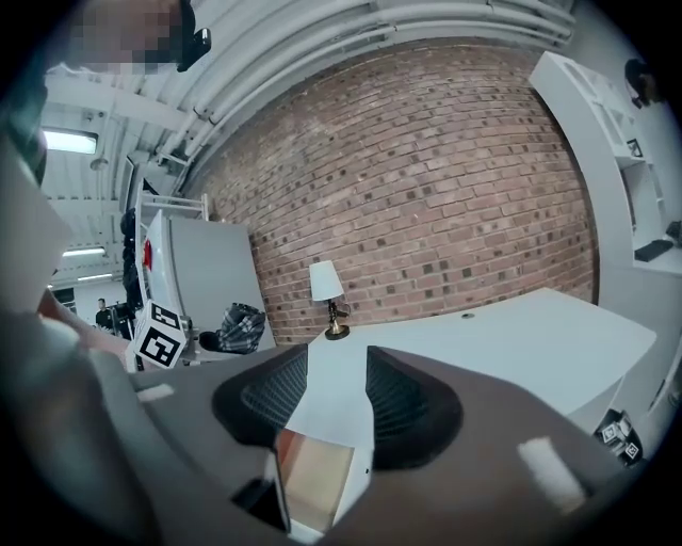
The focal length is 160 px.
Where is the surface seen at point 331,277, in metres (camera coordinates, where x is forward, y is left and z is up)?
(0.737, 0.029, -0.052)

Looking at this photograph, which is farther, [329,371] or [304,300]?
[304,300]

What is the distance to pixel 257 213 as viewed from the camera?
1015 millimetres

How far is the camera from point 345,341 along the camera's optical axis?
2.286ft

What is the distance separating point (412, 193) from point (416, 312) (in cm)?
56.4

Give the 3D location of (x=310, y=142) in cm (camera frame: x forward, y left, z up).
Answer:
(82.0, 16.4, 74.0)

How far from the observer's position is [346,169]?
0.768 metres

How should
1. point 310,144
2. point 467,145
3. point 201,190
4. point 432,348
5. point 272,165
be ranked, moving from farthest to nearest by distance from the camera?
point 201,190
point 272,165
point 310,144
point 467,145
point 432,348

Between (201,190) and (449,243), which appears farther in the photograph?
(201,190)

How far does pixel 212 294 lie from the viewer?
2.216ft

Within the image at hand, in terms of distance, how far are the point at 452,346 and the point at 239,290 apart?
3.369ft

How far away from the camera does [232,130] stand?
42.09 inches

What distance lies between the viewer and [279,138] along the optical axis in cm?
89.4

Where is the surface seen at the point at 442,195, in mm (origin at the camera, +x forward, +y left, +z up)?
(624, -473, 320)

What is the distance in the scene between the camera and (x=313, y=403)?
359 mm

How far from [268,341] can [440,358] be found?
3.083ft

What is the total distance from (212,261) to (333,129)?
3.213 feet

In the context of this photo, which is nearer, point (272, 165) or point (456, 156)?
point (456, 156)

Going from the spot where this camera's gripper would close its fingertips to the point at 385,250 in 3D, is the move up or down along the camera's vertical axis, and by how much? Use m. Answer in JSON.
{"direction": "up", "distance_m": 0.131}

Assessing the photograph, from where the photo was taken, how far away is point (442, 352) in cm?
42.4

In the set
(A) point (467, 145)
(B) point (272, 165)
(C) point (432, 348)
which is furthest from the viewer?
(B) point (272, 165)

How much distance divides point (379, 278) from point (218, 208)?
1.431 metres

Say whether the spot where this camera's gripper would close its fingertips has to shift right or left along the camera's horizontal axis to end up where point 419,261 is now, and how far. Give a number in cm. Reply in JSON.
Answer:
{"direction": "right", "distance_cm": 37.9}

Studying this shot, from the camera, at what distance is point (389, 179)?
70.1 centimetres

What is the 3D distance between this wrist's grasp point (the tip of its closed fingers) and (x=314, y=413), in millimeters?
387

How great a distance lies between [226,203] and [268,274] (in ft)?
2.459

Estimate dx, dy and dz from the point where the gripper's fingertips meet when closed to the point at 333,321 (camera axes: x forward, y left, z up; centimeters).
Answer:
(67.1, 1.9, -22.0)
